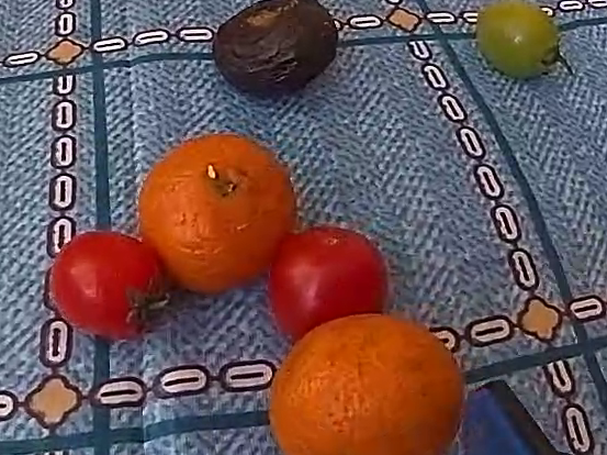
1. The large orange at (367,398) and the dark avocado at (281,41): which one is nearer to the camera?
large orange
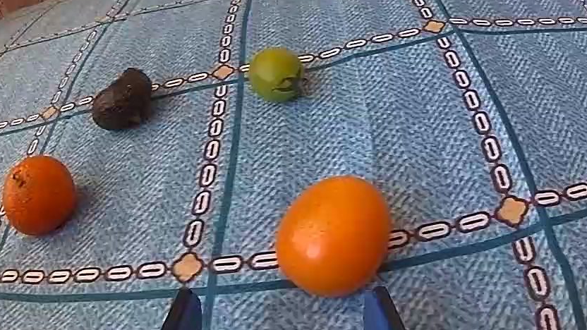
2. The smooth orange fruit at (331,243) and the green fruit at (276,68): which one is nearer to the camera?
smooth orange fruit
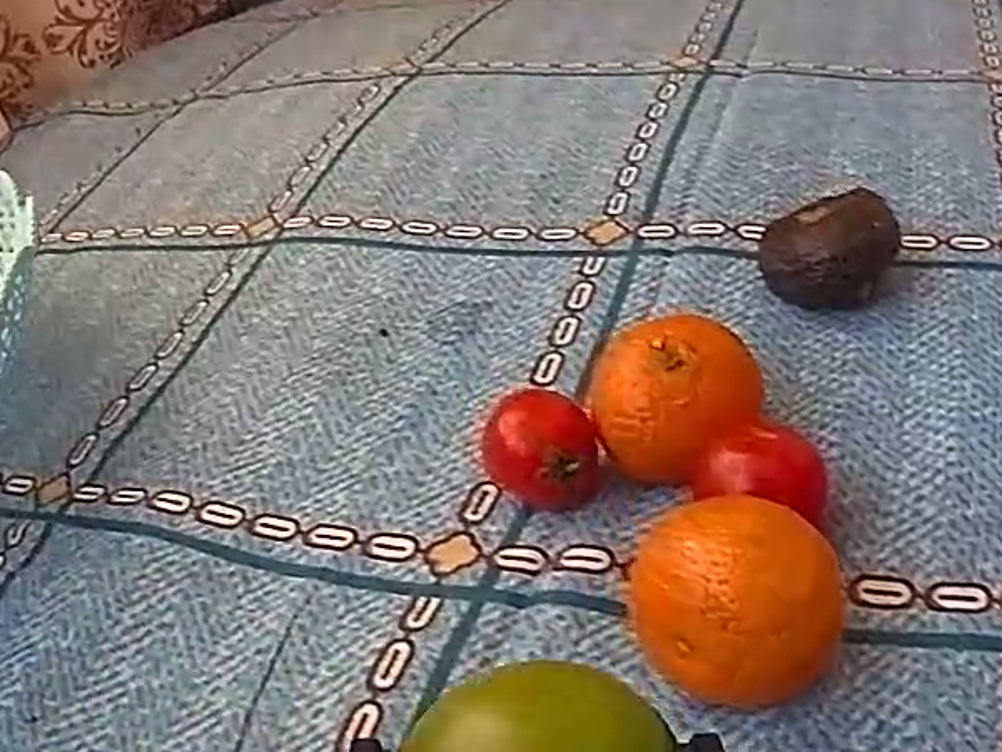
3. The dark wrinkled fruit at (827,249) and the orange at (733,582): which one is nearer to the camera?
orange
